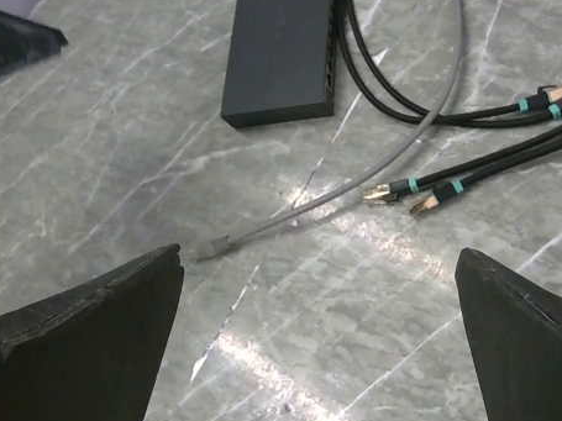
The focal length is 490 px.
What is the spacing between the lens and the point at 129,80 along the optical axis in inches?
21.67

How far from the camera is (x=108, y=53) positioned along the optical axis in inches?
22.90

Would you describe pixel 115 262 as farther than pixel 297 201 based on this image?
Yes

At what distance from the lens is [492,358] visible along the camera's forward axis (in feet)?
0.369

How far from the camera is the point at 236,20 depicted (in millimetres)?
471

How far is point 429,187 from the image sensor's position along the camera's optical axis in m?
0.364

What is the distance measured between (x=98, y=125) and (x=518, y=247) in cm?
44.4

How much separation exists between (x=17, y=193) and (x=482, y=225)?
496 mm

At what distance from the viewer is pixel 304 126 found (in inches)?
17.01

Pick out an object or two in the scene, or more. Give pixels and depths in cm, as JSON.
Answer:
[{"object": "switch", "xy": [282, 42], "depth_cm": 43.8}]

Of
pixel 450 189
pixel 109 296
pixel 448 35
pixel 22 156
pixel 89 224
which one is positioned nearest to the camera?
pixel 109 296

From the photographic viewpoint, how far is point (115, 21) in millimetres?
595

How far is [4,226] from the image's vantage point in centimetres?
56.5

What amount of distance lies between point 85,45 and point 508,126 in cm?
49.7

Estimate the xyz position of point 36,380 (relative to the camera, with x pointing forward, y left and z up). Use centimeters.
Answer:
(8.5, 4.0, -2.8)

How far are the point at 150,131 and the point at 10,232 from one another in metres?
0.195

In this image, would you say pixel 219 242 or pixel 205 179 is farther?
pixel 205 179

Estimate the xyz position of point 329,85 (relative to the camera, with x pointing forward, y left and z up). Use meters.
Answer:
(0.413, -0.042, 0.107)
